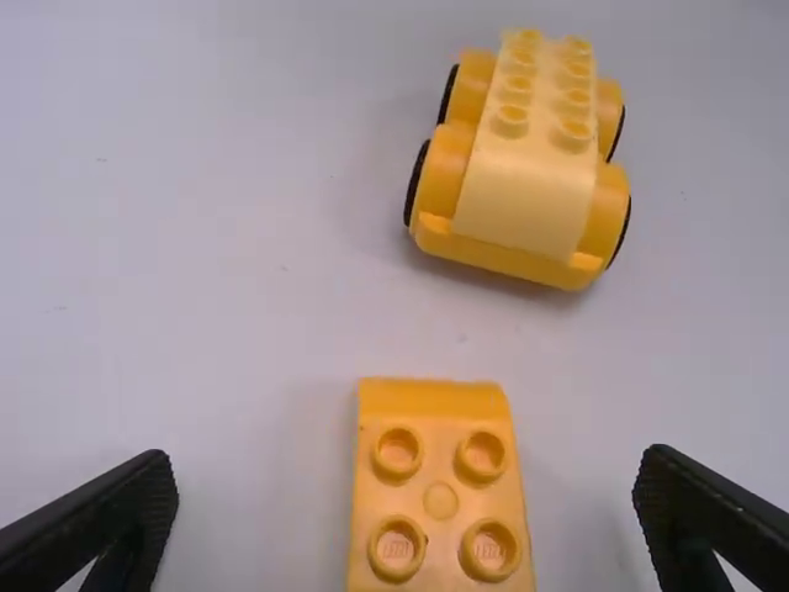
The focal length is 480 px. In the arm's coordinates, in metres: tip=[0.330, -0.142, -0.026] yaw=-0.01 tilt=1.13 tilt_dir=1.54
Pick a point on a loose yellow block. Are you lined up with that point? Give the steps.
Loose yellow block: at (439, 537)
Spot straight below the gripper: (407, 475)
Gap right in the picture ~ 0.005 m
Gap up in the picture ~ -0.013 m
Picture right, in the arm's axes = (cos(yaw), sin(yaw)) = (cos(-0.01), sin(-0.01)) = (1.000, -0.010)
Picture up, in the arm's axes = (-sin(yaw), cos(yaw)) = (0.010, 1.000)
Move = gap right * picture right + gap up * picture up = 0.005 * (1.000, -0.010) + (-0.013) * (0.010, 1.000) = (0.005, -0.013) m
New position = tip + move = (0.330, -0.142) + (0.005, -0.013) = (0.335, -0.155) m
Distance to move = sqrt(0.005**2 + (-0.013)**2) = 0.014 m
Lined up (within 0.02 m)? 0.014 < 0.02, so yes
